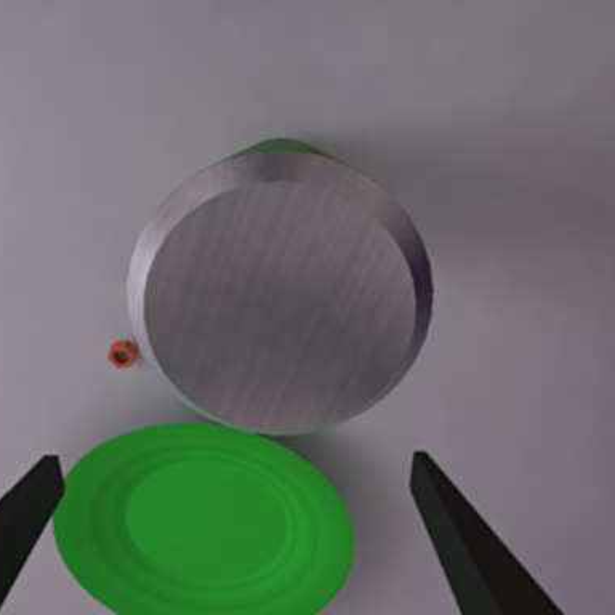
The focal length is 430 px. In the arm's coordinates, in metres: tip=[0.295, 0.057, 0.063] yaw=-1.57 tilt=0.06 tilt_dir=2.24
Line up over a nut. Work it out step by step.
Nut: at (119, 357)
Spot straight below the gripper: (258, 306)
Offset right in the picture ~ -0.075 m
Offset up in the picture ~ -0.028 m
Picture right, in the arm's axes = (cos(yaw), sin(yaw)) = (cos(-1.57), sin(-1.57)) = (0.001, -1.000)
Picture up, in the arm's axes = (-sin(yaw), cos(yaw)) = (1.000, 0.001)
Move = offset right * picture right + offset up * picture up = -0.075 * (0.001, -1.000) + (-0.028) * (1.000, 0.001) = (-0.028, 0.075) m
Target = tip + move = (0.295, 0.057) + (-0.028, 0.075) = (0.267, 0.132) m
Distance to move = sqrt((-0.028)**2 + 0.075**2) = 0.080 m
Already lined up (within 0.02 m)? 0.080 >= 0.02, so no
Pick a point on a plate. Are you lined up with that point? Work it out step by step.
Plate: at (202, 526)
Spot straight below the gripper: (258, 306)
Offset right in the picture ~ -0.038 m
Offset up in the picture ~ -0.147 m
Picture right, in the arm's axes = (cos(yaw), sin(yaw)) = (cos(-1.57), sin(-1.57)) = (0.001, -1.000)
Picture up, in the arm's axes = (-sin(yaw), cos(yaw)) = (1.000, 0.001)
Move = offset right * picture right + offset up * picture up = -0.038 * (0.001, -1.000) + (-0.147) * (1.000, 0.001) = (-0.147, 0.038) m
Target = tip + move = (0.295, 0.057) + (-0.147, 0.038) = (0.148, 0.095) m
Distance to move = sqrt((-0.147)**2 + 0.038**2) = 0.152 m
Lined up (within 0.02 m)? 0.152 >= 0.02, so no
